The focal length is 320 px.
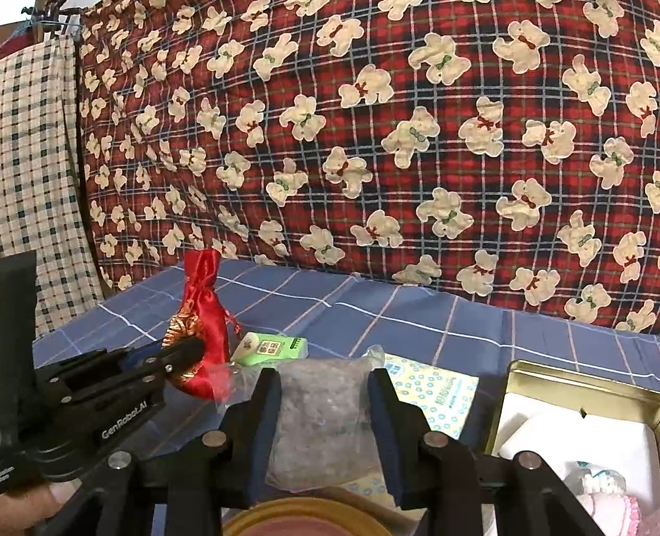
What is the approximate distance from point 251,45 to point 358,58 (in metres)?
0.194

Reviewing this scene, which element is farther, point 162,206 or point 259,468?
point 162,206

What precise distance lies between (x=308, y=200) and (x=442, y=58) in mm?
288

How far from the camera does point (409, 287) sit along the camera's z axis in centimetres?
47.4

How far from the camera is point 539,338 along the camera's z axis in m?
0.340

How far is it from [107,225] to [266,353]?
0.806 m

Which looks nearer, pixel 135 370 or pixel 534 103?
pixel 135 370

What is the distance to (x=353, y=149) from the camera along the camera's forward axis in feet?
1.384

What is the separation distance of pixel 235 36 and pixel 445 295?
55.0 centimetres

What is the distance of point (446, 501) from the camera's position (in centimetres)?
5.1

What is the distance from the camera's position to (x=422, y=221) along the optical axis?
0.428 meters

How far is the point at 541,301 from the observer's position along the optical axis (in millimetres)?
399

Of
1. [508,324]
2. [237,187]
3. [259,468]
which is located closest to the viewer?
[259,468]

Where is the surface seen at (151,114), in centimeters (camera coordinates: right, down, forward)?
(-38.2, -34.4, 56.1)

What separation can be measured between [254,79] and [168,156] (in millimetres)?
263

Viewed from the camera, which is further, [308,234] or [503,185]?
[308,234]

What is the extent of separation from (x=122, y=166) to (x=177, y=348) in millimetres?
767

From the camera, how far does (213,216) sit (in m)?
0.622

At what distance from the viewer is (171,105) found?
53.0cm

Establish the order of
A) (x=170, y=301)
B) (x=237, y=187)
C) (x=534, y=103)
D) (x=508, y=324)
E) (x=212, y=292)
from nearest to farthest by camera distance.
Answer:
(x=212, y=292) < (x=534, y=103) < (x=508, y=324) < (x=170, y=301) < (x=237, y=187)

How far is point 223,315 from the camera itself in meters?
0.227

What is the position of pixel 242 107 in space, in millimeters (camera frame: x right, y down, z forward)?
(-142, -267, 469)

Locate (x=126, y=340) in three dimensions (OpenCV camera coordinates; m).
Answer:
(-0.282, 0.095, 0.372)
